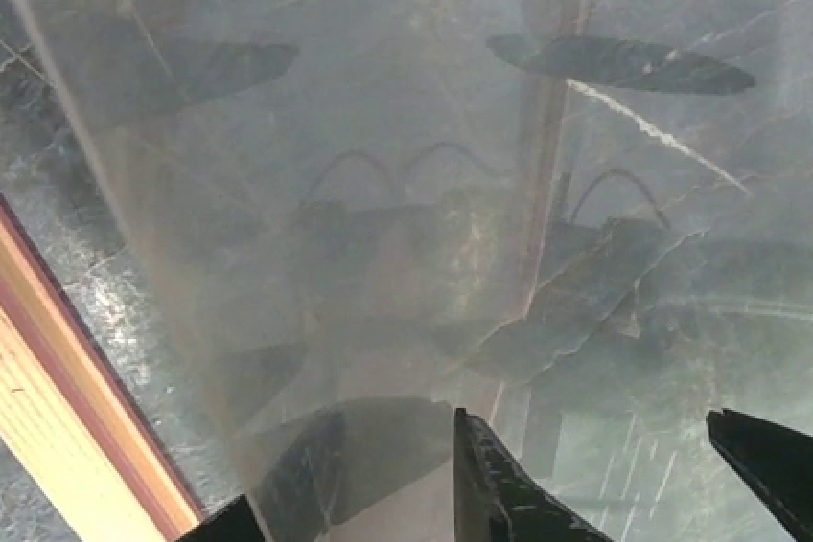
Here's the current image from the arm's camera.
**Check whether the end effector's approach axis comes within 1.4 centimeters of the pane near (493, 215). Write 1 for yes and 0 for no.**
0

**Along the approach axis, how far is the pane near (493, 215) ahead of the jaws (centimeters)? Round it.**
~7 centimeters.

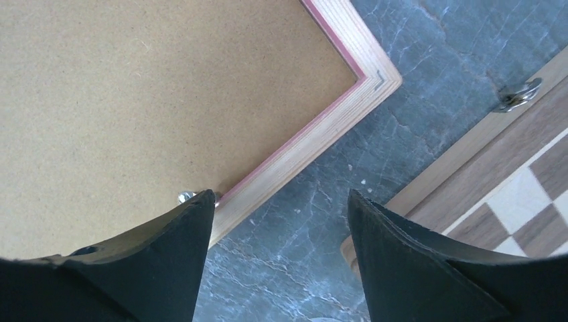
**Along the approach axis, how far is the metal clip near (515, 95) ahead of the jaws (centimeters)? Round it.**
~5 centimeters.

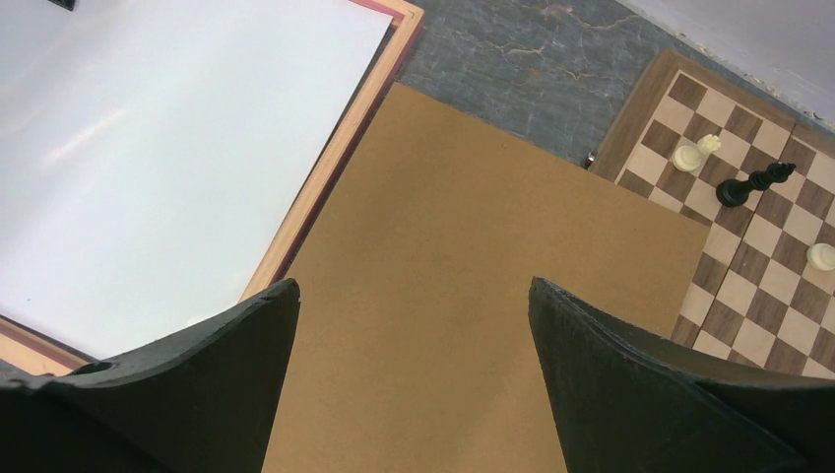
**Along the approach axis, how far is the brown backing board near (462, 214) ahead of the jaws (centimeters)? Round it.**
~16 centimeters.

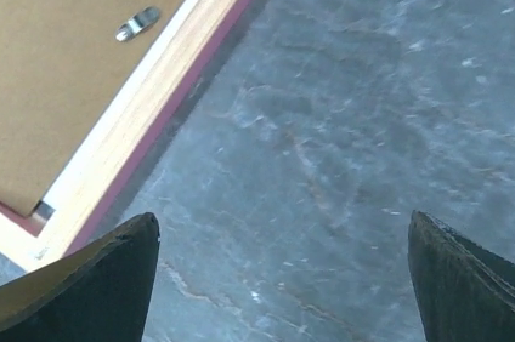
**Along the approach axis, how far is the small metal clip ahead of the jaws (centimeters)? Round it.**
~14 centimeters.

